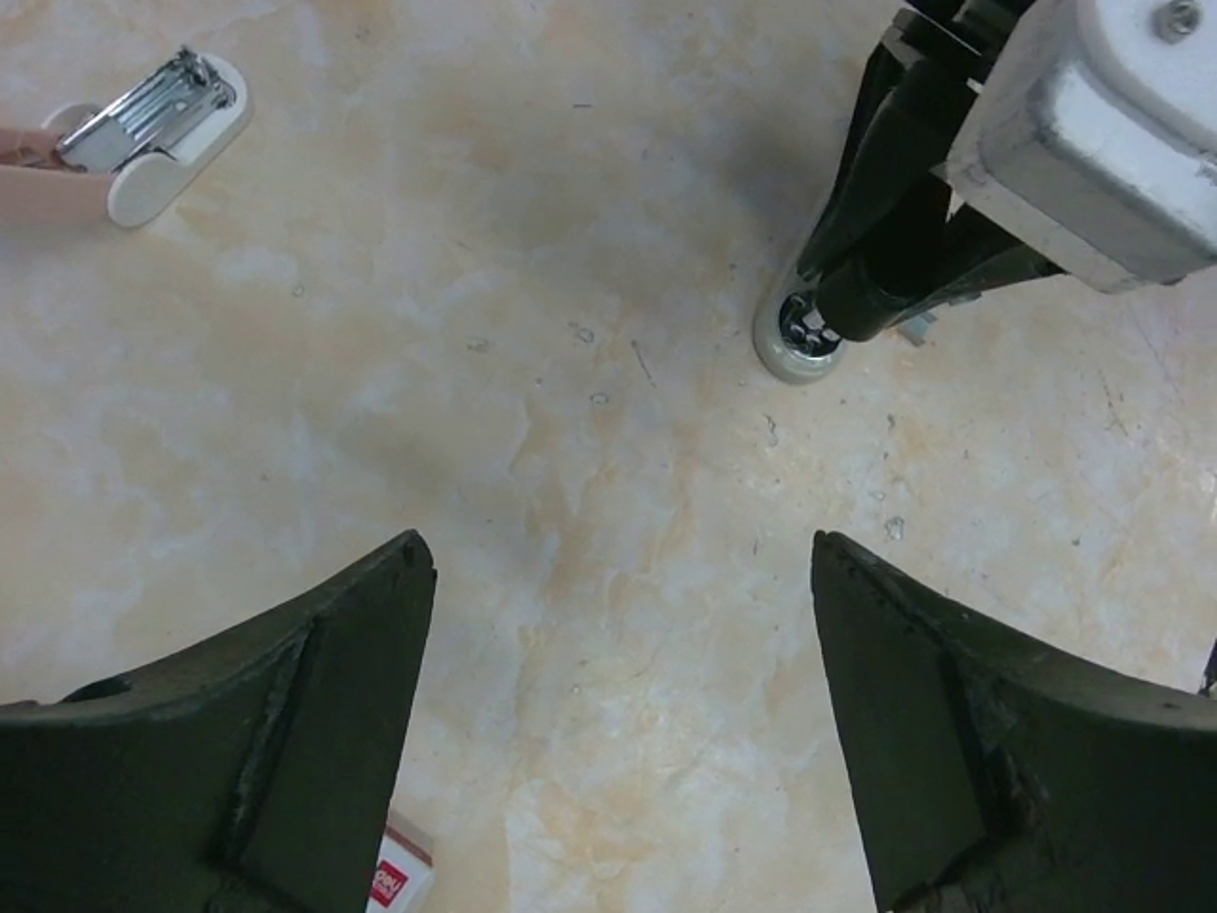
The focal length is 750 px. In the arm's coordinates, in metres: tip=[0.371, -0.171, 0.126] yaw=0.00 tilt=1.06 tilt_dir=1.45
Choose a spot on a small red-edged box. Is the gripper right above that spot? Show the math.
Small red-edged box: at (404, 875)
Where the gripper would land: (559, 570)
Offset right in the image ~ -0.047 m
Offset up in the image ~ -0.092 m
Image right, in the arm's axes = (cos(yaw), sin(yaw)) = (cos(0.00), sin(0.00)) = (1.000, 0.000)
Image up, in the arm's axes = (-sin(yaw), cos(yaw)) = (0.000, 1.000)
Move = offset right * image right + offset up * image up = -0.047 * (1.000, 0.000) + (-0.092) * (0.000, 1.000) = (-0.047, -0.092) m
Target = tip + move = (0.371, -0.171) + (-0.047, -0.092) = (0.324, -0.263) m
Length of the move = sqrt((-0.047)**2 + (-0.092)**2) = 0.103 m
Lined up (within 0.02 m)? 0.103 >= 0.02, so no
